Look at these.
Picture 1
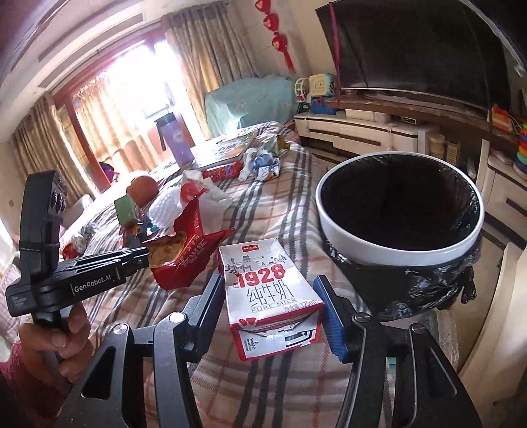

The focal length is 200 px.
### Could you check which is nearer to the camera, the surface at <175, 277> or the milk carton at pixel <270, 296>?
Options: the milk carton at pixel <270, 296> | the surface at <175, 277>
the milk carton at pixel <270, 296>

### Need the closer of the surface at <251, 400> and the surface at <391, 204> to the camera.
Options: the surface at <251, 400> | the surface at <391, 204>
the surface at <251, 400>

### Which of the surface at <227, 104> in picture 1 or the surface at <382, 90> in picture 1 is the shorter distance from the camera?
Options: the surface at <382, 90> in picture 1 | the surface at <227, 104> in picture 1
the surface at <382, 90> in picture 1

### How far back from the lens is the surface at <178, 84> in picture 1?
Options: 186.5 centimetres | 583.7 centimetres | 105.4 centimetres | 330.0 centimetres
186.5 centimetres

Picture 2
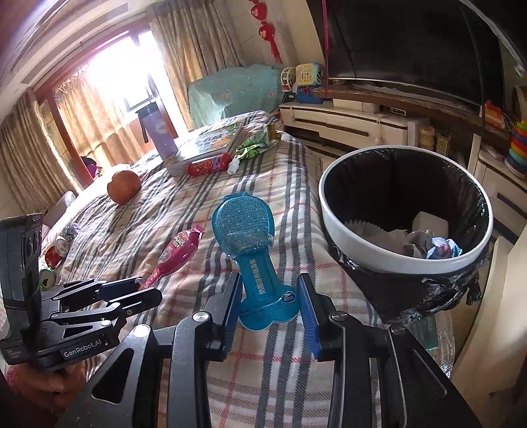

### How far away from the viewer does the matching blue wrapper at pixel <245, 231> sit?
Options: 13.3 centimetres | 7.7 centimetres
13.3 centimetres

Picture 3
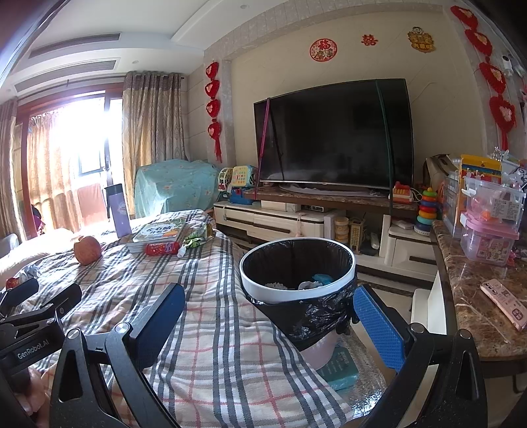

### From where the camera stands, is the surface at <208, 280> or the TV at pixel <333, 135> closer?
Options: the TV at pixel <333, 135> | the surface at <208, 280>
the surface at <208, 280>

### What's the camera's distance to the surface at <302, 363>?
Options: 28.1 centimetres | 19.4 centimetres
19.4 centimetres

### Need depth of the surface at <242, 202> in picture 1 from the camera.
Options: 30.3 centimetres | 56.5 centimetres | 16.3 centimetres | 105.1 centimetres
30.3 centimetres

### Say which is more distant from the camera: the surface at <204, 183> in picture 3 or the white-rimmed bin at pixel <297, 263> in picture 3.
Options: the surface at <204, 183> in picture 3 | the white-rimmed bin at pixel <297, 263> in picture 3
the surface at <204, 183> in picture 3

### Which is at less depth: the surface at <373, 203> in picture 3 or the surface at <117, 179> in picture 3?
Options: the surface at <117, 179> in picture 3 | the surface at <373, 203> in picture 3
the surface at <373, 203> in picture 3

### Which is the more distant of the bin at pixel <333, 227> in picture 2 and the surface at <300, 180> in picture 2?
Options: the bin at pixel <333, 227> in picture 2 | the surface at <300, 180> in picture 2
the surface at <300, 180> in picture 2

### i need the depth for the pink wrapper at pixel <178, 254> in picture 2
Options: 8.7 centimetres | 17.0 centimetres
17.0 centimetres

